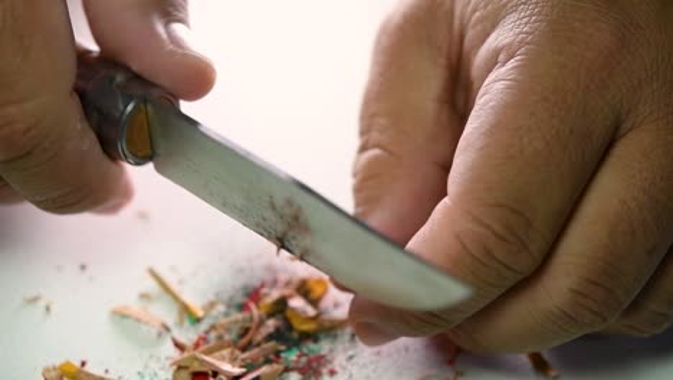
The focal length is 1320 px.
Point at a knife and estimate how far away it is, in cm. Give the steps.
Position in the image: (253, 190)
Edges: (78, 81), (449, 305)
Apparent span = √((449 - 78)² + (305 - 81)²) = 433 px
Physical span ≈ 9.1 cm
Depth = focal length × physical span / apparent span = 1320 × 9.1 / 433 = 27.7 cm
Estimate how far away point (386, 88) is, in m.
0.322
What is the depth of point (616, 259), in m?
0.281
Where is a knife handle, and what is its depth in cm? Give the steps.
Position in the image: (118, 107)
Edges: (88, 52), (148, 161)
Apparent span = √((148 - 88)² + (161 - 52)²) = 124 px
Physical span ≈ 2.7 cm
Depth = focal length × physical span / apparent span = 1320 × 2.7 / 124 = 28.7 cm
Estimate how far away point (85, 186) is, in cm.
30.7
